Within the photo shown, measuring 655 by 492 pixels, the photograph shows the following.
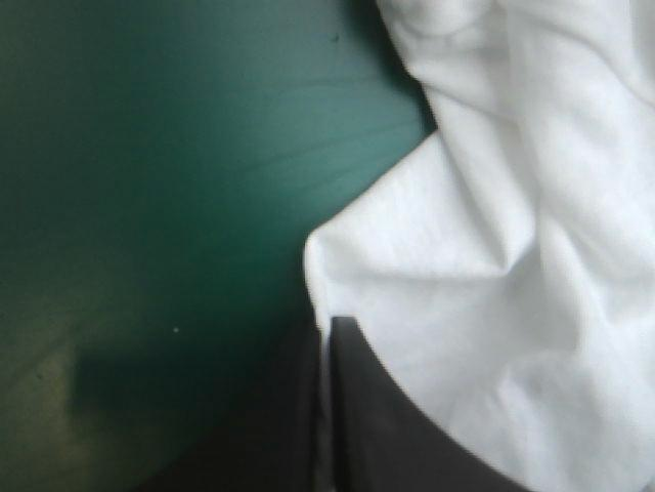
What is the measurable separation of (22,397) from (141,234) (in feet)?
0.14

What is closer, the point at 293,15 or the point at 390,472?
the point at 390,472

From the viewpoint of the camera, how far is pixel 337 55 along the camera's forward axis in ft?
0.41

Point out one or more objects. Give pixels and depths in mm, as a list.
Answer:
- T-shirt [491, 255]: 123 mm

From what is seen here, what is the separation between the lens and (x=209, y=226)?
0.393ft

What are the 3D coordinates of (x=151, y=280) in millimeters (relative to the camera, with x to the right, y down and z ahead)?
(-40, 14, 118)

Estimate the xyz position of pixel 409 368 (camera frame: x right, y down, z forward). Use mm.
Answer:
(21, 36, 123)

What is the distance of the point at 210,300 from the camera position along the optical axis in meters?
0.12

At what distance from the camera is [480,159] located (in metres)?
0.12

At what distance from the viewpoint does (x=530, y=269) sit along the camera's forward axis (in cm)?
12.4

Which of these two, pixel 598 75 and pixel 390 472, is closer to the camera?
pixel 390 472

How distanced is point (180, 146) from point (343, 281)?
50 mm

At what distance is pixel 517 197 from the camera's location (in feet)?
0.40

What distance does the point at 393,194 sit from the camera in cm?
12.4

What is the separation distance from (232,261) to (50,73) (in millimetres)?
60

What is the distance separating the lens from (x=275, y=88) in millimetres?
122
